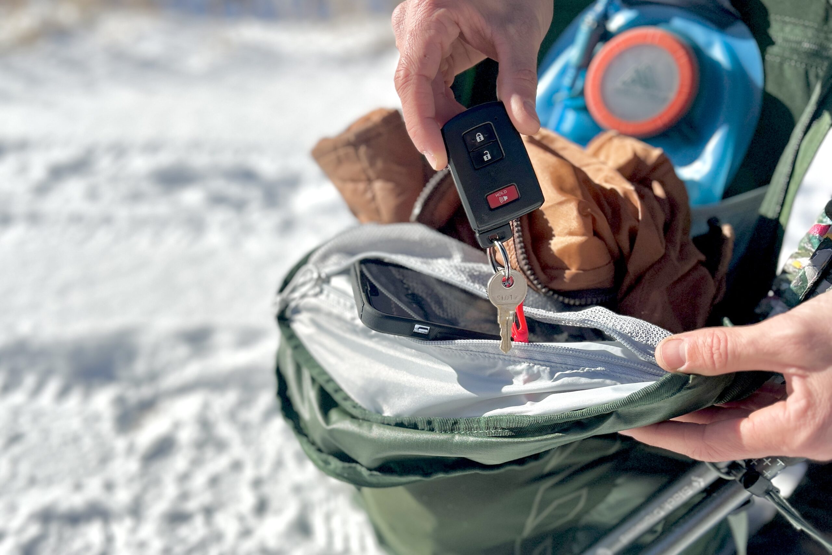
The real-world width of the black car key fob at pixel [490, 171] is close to 4.0 centimetres.
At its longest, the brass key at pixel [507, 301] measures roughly 4.3 centimetres.
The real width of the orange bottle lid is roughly 7.6 centimetres.
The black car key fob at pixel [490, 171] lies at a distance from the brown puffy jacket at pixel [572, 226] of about 7.0 centimetres.
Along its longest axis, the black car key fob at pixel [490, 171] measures 7.0 centimetres.
